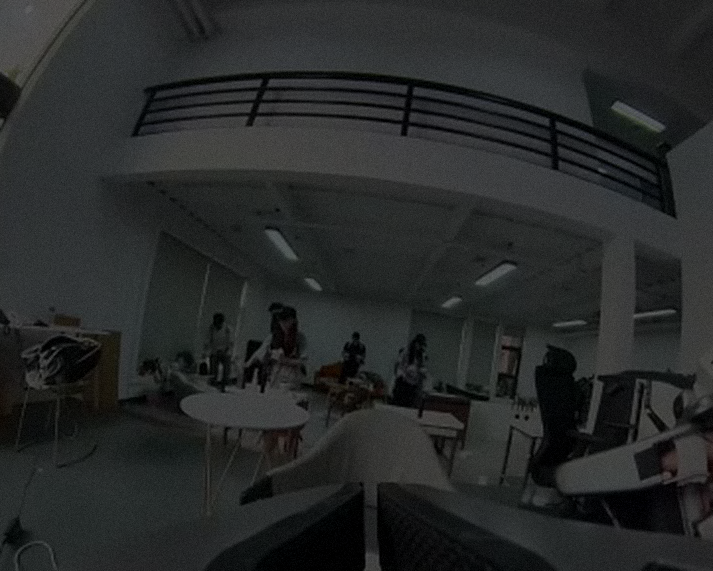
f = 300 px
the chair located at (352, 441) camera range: 0.7 meters
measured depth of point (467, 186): 2.4 meters
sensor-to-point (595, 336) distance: 4.7 meters
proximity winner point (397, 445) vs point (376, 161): point (397, 445)
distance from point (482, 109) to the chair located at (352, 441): 3.2 meters
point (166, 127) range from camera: 3.0 meters
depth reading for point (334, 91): 2.9 meters
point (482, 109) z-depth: 2.7 meters
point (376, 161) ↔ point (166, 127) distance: 2.5 meters
